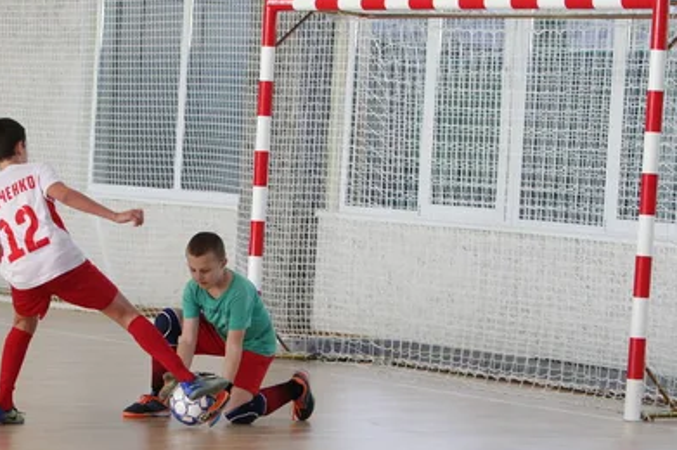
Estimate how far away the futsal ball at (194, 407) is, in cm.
1047.0
